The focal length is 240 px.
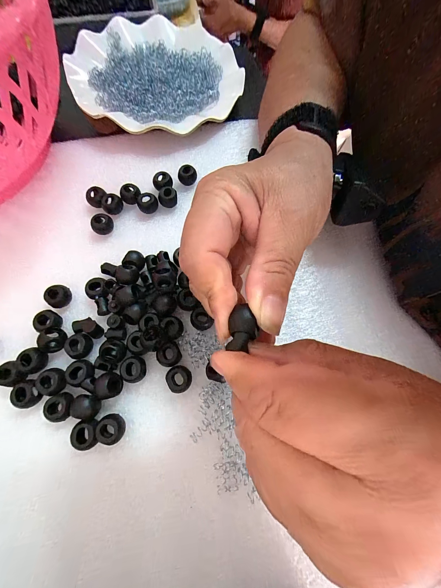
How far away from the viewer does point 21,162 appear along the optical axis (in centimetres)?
19.1

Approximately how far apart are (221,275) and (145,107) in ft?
0.829

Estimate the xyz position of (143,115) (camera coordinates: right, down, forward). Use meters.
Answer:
(-0.080, -0.185, 0.248)

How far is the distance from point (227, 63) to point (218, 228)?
304 mm

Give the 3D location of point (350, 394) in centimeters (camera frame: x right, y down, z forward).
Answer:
(3.7, 2.9, 6.9)

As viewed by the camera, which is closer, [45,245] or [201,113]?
[45,245]

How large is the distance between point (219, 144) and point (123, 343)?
0.219m

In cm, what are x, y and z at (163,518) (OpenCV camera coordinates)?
(-3.6, 14.0, 14.9)

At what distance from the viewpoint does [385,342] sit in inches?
7.31

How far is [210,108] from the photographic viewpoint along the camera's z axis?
0.872 feet

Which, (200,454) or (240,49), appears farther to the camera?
(240,49)

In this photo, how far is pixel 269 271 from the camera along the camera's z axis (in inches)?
4.30

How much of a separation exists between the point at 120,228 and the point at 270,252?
158 millimetres

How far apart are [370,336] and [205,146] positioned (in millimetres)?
239

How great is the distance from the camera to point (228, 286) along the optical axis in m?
0.108

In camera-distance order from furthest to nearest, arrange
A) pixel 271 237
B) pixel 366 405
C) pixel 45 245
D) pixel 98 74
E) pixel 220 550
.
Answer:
pixel 98 74, pixel 45 245, pixel 220 550, pixel 271 237, pixel 366 405

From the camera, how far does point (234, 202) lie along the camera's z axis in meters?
0.112

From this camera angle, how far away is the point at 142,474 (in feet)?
0.514

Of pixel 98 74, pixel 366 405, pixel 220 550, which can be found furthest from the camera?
pixel 98 74

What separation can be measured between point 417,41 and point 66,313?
328 mm

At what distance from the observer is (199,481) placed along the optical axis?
0.155 meters

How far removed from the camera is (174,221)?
21.9cm

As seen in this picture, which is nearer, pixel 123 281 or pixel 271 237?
pixel 271 237
